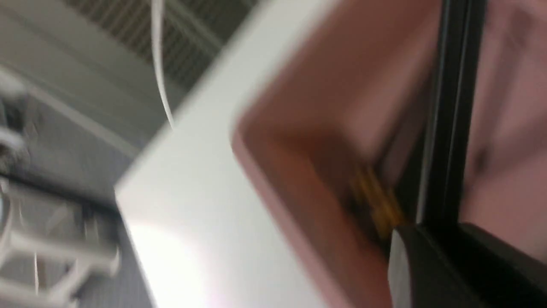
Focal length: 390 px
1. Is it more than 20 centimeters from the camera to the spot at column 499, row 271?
Nope.
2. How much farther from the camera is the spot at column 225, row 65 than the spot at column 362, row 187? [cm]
The offset in depth of the spot at column 225, row 65 relative to the spot at column 362, row 187 is 20.0 centimeters.
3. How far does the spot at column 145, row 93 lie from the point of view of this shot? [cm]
The range from the camera to the spot at column 145, row 93 is 80.9 centimeters.
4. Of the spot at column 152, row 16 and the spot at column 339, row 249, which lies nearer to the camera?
Of the spot at column 339, row 249 and the spot at column 152, row 16, the one nearer the lens is the spot at column 339, row 249.
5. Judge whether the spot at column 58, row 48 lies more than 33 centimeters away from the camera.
Yep.
